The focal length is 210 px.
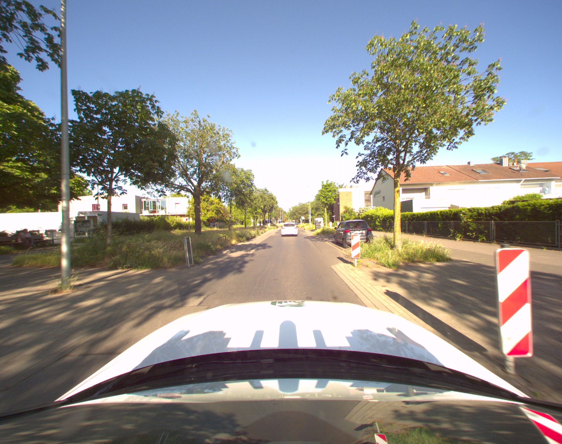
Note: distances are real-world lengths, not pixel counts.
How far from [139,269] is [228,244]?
25.4 ft

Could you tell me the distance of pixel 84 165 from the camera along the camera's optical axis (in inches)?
299

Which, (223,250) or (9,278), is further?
(223,250)

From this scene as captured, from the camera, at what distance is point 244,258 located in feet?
29.8

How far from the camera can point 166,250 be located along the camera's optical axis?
839 cm

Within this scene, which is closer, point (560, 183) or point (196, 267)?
point (196, 267)

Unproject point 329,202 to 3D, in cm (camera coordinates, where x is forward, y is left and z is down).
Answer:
(2435, -512, -214)

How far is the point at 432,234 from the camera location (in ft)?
50.1

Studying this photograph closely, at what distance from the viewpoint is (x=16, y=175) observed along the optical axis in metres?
10.5

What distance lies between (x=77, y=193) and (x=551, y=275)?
21.5 meters

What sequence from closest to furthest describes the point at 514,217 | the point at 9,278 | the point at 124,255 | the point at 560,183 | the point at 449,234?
the point at 9,278
the point at 124,255
the point at 514,217
the point at 449,234
the point at 560,183

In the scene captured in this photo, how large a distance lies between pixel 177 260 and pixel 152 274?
5.23 feet

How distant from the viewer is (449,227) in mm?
13370

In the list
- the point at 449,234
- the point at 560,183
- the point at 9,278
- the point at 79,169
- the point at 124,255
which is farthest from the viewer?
the point at 560,183

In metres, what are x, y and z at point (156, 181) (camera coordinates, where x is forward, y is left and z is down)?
(9.01, 5.49, -1.66)

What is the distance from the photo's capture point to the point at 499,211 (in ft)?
33.3

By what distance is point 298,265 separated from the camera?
7365 mm

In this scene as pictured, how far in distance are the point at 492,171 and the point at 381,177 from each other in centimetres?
2931

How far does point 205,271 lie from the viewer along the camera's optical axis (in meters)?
7.00

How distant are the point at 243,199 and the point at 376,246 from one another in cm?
2044

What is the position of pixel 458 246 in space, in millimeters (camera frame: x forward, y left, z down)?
(9919, -8200, 1198)

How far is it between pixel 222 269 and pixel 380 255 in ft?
18.7
